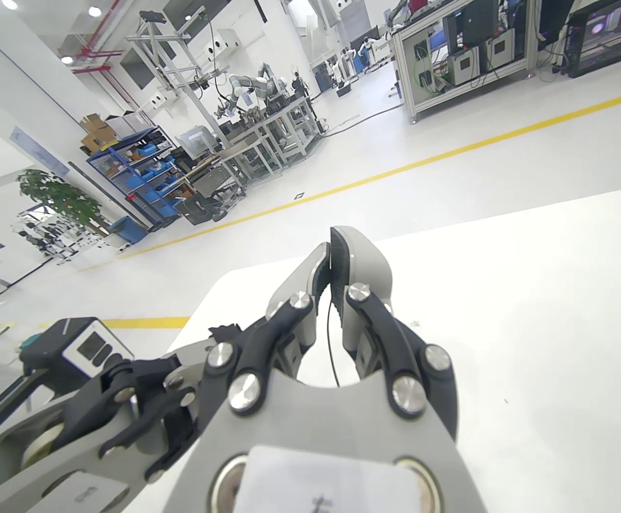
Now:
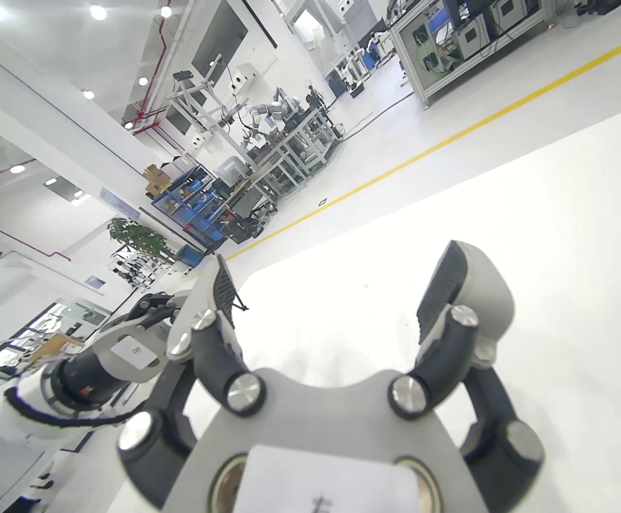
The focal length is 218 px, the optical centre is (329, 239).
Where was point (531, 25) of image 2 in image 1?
[515, 69]
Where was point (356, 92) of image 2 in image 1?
[342, 91]
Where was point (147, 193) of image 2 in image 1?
[83, 147]
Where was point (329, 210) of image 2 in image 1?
[304, 205]
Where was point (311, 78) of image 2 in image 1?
[298, 65]
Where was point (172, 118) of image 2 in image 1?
[128, 66]
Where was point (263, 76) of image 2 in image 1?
[246, 49]
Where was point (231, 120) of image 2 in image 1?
[205, 85]
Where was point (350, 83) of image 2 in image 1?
[337, 81]
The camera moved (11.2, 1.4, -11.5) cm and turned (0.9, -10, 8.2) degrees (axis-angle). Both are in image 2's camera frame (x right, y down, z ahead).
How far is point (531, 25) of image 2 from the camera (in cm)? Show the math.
In image 1: (515, 69)
Lens distortion: small
Corrected for the turn = (515, 69) rotated by (-0.9, 10, -8.2) degrees = (556, 13)
Disparity in x = 556 - 531 = 25 px
Pixels from centre = 556 - 329 = 227 px
Depth = (focal length * move right - pixels from centre * move ahead) / disparity = (218 * 11.2 - 227 * (-11.5)) / 25 = (2441.6 - (-2610.5)) / 25 = 5052.1 / 25 = 202.1 cm
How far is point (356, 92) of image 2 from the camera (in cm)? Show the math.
In image 1: (342, 91)
Lens distortion: small
Corrected for the turn = (342, 91) rotated by (-0.9, 10, -8.2) degrees = (359, 90)
Disparity in x = 359 - 356 = 3 px, too small to triangulate
Estimated depth ~ 694.9 cm
